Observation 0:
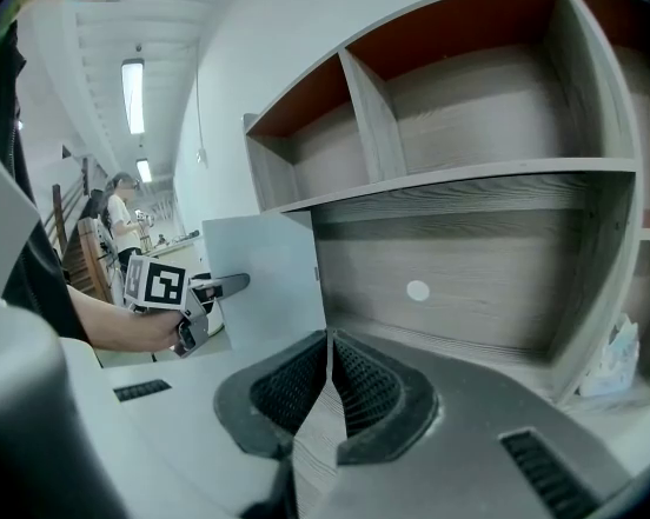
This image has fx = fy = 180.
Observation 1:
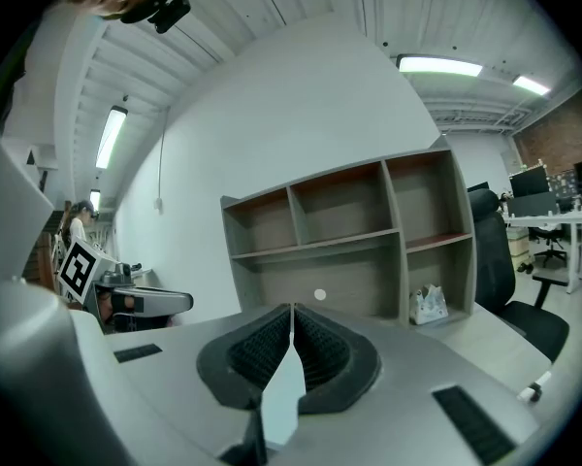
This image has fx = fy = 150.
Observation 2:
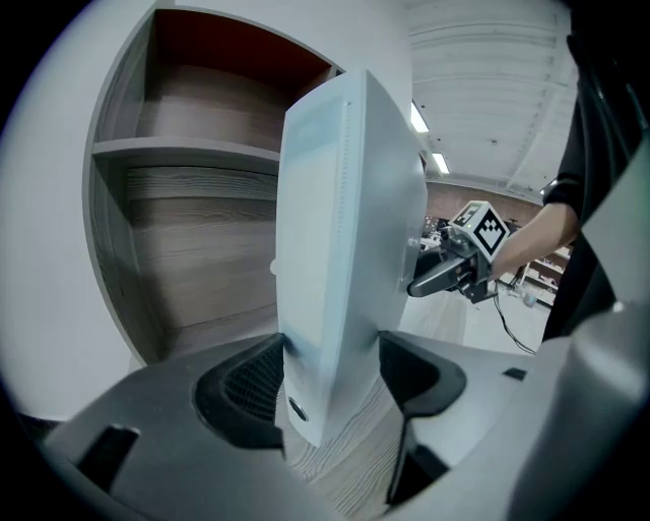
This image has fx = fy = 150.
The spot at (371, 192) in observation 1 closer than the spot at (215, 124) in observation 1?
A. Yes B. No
A.
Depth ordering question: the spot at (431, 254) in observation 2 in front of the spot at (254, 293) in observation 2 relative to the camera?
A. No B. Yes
B.
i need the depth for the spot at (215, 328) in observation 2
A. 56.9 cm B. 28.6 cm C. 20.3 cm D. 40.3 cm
B.
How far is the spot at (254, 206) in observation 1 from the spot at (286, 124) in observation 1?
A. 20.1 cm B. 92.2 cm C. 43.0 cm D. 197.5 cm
C.
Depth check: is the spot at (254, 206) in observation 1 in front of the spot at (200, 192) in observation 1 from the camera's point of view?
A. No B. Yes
B.
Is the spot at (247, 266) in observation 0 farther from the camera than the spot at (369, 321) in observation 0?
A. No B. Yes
A.
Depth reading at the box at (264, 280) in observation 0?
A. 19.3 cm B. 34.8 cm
B.
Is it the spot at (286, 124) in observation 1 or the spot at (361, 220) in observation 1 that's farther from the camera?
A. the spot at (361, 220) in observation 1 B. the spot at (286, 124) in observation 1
B.
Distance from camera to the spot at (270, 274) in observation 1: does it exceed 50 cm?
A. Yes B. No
A.
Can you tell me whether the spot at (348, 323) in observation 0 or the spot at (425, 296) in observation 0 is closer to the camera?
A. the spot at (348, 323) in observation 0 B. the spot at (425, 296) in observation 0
B.
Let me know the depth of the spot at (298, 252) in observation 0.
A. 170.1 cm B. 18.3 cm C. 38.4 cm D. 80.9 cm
C.
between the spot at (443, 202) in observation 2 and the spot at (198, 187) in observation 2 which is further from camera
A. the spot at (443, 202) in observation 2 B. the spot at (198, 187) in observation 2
A.
